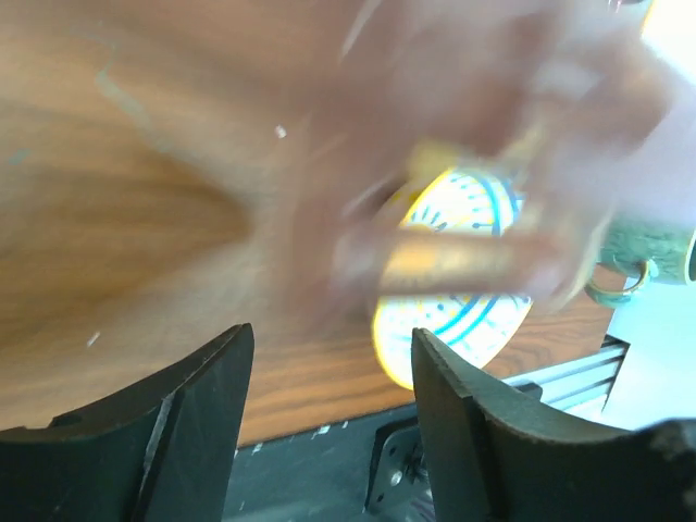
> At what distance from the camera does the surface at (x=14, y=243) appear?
about 141 mm
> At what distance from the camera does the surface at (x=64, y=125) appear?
about 138 mm
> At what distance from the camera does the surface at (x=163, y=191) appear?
about 162 mm
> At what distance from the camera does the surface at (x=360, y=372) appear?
about 261 mm
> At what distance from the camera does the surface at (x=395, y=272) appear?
about 232 mm
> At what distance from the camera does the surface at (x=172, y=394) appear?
about 85 mm
